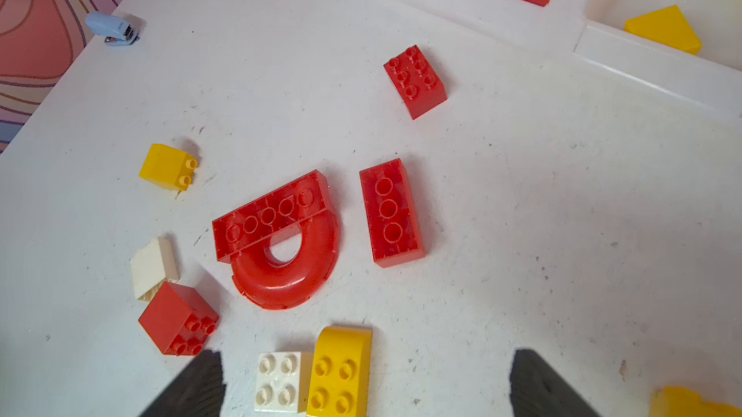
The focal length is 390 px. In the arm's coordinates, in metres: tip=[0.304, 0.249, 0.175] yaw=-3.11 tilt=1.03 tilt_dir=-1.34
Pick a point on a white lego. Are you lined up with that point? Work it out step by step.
White lego: at (285, 366)
Going straight down, the gripper lands at: (451, 386)
Gap right in the image: about -0.105 m
Gap up in the image: about 0.009 m
Image right, in the arm's axes = (cos(yaw), sin(yaw)) = (cos(-3.11), sin(-3.11)) = (-1.000, -0.032)
Image up, in the arm's axes = (-sin(yaw), cos(yaw)) = (0.032, -1.000)
Move = gap right * image right + gap up * image up = -0.105 * (-1.000, -0.032) + 0.009 * (0.032, -1.000) = (0.105, -0.006) m
Goal = tip + move = (0.304, 0.249) + (0.105, -0.006) = (0.409, 0.243) m
Length of the move = sqrt(0.105^2 + (-0.006)^2) = 0.105 m
Lined up (within 0.02 m)? 0.105 >= 0.02, so no
